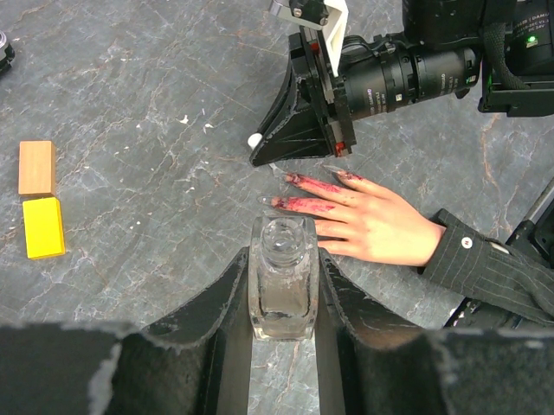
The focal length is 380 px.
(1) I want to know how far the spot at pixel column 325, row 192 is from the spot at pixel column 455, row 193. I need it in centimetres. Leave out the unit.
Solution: 18.4
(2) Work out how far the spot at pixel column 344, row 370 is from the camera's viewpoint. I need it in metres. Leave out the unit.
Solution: 0.069
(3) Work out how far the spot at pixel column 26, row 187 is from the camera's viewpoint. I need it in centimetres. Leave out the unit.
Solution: 32.9
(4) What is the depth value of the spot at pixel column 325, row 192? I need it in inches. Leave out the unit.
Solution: 15.1
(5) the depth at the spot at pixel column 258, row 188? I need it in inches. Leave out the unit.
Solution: 15.5
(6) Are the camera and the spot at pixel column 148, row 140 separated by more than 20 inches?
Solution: No.
